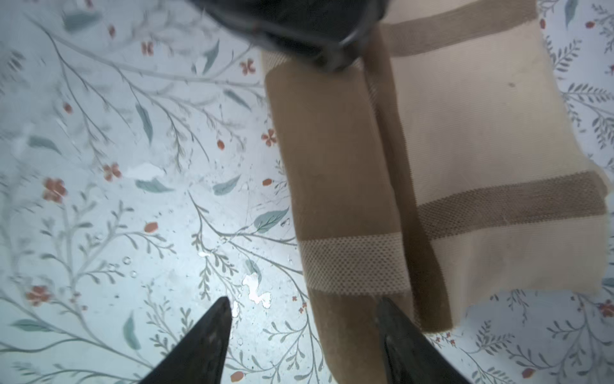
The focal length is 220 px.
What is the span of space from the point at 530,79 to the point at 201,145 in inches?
12.18

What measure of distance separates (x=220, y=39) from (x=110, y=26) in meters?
0.096

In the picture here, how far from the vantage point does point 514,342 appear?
189mm

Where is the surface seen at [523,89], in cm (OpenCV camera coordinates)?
(20.6, -8.7, 20.1)

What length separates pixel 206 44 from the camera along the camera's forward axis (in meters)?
0.190

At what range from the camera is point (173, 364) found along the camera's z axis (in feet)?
0.198

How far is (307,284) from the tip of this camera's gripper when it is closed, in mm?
48

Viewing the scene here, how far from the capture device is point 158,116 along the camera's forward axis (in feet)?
0.605

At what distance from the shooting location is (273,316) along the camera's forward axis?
0.180 metres

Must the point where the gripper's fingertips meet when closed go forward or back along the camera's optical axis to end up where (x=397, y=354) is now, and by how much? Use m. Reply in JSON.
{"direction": "back", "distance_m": 0.017}

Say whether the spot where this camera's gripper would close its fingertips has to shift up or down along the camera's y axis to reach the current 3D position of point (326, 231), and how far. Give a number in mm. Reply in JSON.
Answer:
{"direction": "up", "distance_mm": 26}

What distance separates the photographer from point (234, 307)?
0.178 m

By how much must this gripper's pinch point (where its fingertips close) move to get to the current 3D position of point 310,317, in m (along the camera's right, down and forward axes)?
(0.004, 0.051, 0.086)

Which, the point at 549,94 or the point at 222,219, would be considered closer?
the point at 222,219

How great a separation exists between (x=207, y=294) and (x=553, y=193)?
318mm

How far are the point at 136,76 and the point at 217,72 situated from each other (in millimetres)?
70

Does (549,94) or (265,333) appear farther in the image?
(549,94)

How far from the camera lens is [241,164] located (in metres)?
0.185

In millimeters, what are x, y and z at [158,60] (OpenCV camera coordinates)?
(-128, -105, 187)

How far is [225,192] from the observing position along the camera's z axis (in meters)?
0.183

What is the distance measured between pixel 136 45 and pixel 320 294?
0.244m

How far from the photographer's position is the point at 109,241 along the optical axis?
0.578ft

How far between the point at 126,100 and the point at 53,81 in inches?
2.44

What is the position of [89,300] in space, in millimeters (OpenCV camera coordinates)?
(-173, 84, 172)
